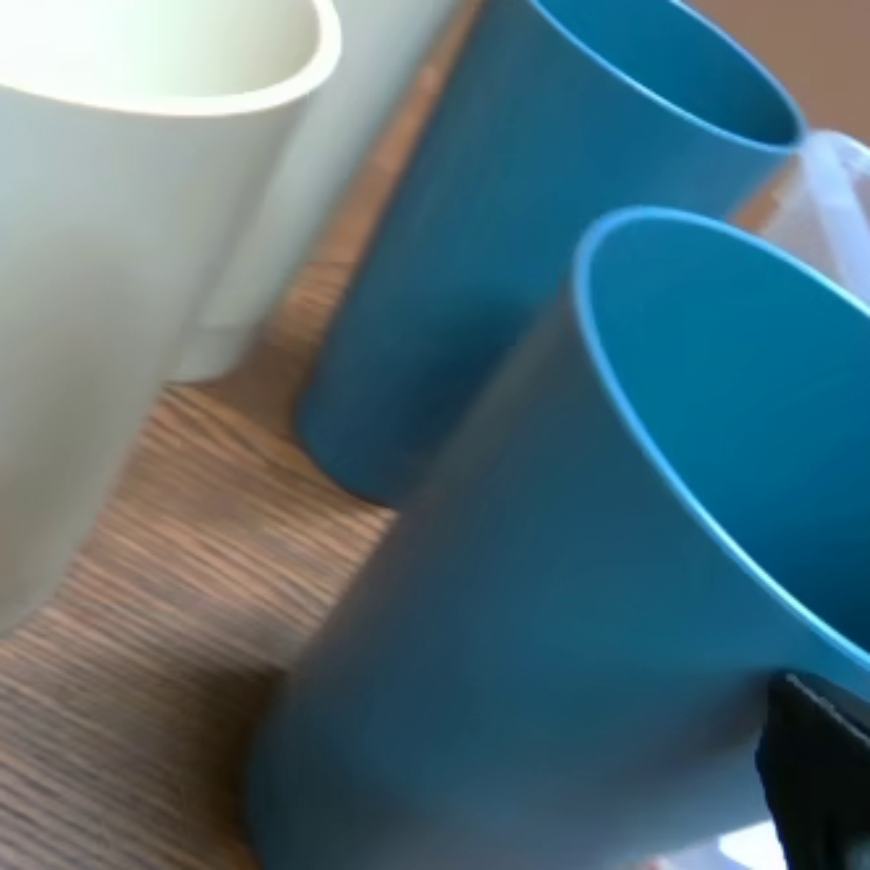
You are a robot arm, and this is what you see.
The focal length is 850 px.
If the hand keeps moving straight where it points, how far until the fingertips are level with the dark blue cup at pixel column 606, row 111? Roughly 0.130 m.
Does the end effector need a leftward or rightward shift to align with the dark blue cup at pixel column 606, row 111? Right.
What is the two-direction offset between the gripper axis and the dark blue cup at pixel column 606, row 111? Right: 0.058 m, up: 0.047 m.
